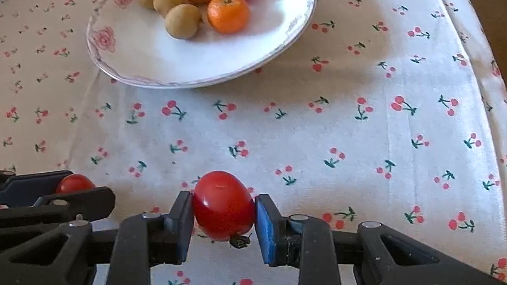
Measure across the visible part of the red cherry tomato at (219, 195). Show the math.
Real span ≈ 2.9 cm
Edges: (210, 172), (234, 235)
Span in pixels = √((234 - 210)² + (235 - 172)²) = 67 px
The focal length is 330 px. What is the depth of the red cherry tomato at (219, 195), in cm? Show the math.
Depth = focal length × real span / span in pixels = 330 × 2.9 / 67 = 14.3 cm
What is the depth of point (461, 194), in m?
0.17
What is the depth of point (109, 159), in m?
0.23
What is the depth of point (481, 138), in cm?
17.7
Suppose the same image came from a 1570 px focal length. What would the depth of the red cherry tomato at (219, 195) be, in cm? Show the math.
Depth = focal length × real span / span in pixels = 1570 × 2.9 / 67 = 68.0 cm
